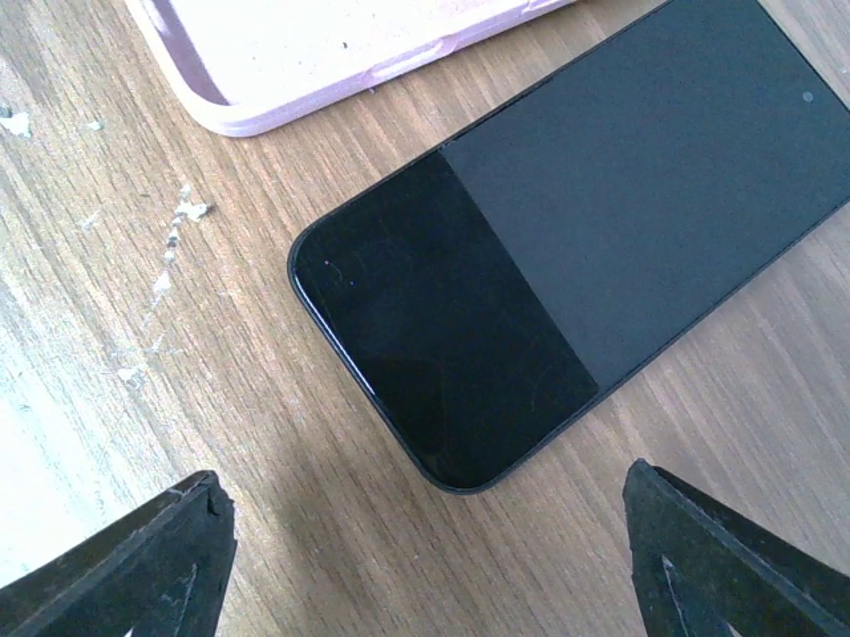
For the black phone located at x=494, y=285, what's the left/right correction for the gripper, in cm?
1.5 cm right
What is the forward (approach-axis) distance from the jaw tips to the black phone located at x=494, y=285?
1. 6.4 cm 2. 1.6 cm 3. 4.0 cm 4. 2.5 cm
3
